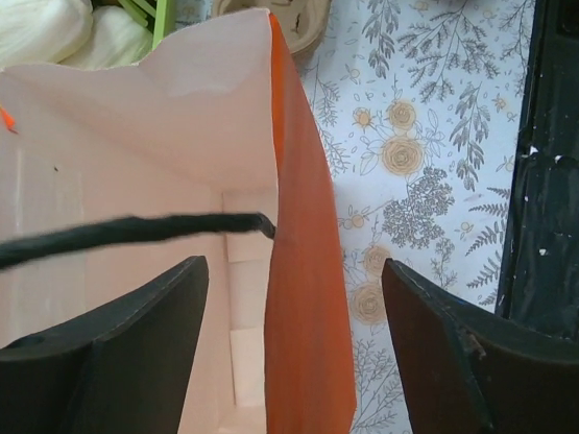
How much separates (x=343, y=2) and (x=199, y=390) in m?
0.40

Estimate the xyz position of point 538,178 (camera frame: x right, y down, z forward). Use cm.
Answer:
(24.1, -3.7, 38.8)

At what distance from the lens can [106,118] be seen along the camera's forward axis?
19.7cm

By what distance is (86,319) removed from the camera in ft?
0.29

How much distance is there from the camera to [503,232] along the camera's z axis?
15.08 inches

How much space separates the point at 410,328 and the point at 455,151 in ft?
1.06

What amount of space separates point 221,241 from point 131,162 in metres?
0.17

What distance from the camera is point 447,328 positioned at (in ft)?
0.29

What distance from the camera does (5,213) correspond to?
0.529 feet

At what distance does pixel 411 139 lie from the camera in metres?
0.40

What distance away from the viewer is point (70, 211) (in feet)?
0.64

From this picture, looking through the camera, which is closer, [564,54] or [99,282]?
[99,282]

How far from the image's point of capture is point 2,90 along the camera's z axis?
0.520 feet

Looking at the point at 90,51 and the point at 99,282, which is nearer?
the point at 99,282

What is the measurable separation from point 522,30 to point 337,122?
0.686ft

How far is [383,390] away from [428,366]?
308mm

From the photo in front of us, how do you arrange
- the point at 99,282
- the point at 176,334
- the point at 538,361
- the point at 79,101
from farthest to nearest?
1. the point at 99,282
2. the point at 79,101
3. the point at 176,334
4. the point at 538,361

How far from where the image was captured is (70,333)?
0.264ft

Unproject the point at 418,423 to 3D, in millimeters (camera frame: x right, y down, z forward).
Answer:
(34, 55, 107)

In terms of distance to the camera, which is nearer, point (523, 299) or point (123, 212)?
point (123, 212)

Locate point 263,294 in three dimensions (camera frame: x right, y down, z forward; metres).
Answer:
(-0.025, 0.075, 0.399)

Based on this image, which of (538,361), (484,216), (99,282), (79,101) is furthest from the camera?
(484,216)

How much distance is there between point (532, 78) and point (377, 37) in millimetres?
161
